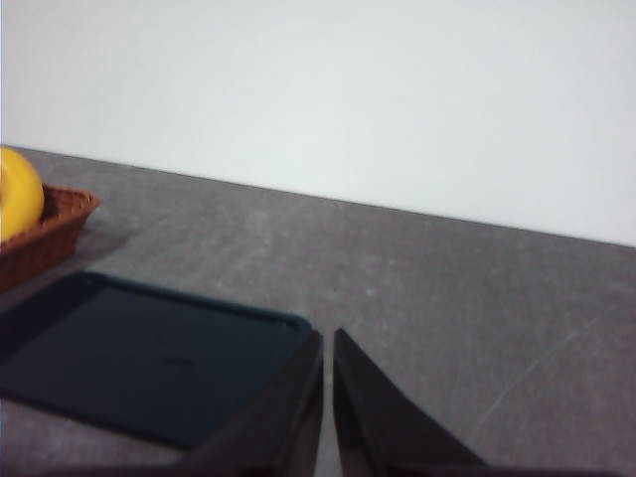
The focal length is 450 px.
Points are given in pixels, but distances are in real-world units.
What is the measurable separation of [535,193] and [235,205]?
1.524 feet

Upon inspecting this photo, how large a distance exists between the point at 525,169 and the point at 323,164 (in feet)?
1.033

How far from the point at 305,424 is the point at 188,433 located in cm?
25.9

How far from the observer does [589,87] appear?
2.039 ft

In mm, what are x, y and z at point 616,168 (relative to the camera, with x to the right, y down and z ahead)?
(421, -100, 651)

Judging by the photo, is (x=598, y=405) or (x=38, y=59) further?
(x=38, y=59)

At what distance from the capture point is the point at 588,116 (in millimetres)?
635

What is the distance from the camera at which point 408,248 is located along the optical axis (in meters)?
0.613

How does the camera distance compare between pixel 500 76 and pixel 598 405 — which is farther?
pixel 500 76

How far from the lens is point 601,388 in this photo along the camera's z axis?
0.394 metres

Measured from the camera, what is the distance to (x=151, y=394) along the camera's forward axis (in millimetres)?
339

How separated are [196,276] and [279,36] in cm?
40.9

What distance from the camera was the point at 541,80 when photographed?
0.632 metres

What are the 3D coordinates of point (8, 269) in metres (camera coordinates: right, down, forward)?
(-0.304, 0.031, 0.431)

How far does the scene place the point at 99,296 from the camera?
0.447 m

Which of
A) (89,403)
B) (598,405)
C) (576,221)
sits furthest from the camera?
(576,221)

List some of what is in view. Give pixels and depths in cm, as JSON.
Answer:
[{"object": "black tray", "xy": [149, 352], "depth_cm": 38.0}]

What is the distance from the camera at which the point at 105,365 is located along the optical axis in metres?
0.362
